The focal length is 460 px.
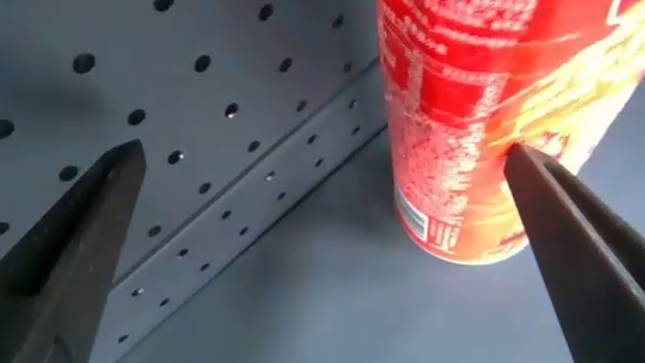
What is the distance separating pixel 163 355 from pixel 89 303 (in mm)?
137

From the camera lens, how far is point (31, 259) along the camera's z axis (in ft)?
0.267

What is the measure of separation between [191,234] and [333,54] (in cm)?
9.1

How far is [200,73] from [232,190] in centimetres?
6.3

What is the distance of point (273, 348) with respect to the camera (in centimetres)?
20.8

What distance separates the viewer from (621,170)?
222mm

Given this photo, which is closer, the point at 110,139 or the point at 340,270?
the point at 110,139

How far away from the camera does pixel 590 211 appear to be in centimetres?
10.6

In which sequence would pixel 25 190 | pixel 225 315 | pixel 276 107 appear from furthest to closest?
pixel 225 315 → pixel 276 107 → pixel 25 190

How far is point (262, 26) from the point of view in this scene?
0.138 m

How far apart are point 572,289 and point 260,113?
0.360 ft

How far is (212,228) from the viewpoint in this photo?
0.194m

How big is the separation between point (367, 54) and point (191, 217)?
0.096 meters

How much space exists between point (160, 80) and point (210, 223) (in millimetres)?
79

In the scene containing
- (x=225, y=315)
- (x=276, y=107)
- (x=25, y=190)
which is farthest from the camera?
(x=225, y=315)

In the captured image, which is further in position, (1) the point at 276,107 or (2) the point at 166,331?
(2) the point at 166,331

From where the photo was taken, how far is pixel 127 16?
106 millimetres

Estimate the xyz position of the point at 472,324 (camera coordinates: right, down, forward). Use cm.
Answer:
(6.5, 6.2, 20.4)

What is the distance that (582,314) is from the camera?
0.098 meters

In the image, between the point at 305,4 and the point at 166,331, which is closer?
the point at 305,4

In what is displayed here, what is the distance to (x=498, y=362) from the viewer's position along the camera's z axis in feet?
0.645

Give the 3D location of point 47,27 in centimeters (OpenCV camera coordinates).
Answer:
(-6.0, -3.3, 9.5)

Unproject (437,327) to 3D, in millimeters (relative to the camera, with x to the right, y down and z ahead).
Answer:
(50, 64, 205)
